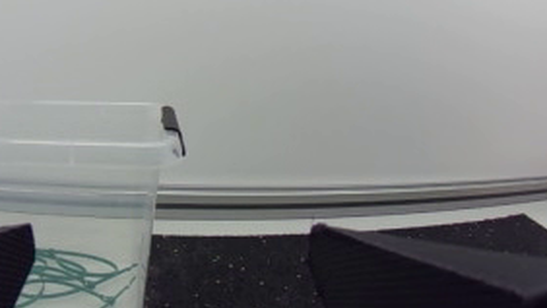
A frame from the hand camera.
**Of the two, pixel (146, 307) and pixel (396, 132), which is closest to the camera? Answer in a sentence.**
Between pixel (146, 307) and pixel (396, 132), the lens is nearest to pixel (146, 307).

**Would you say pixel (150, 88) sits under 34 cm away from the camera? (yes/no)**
no

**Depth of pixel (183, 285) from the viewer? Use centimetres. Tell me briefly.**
The camera depth at pixel (183, 285) is 40.7 cm.

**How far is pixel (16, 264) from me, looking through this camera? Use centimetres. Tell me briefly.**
The camera sees pixel (16, 264) at a depth of 8.5 cm.

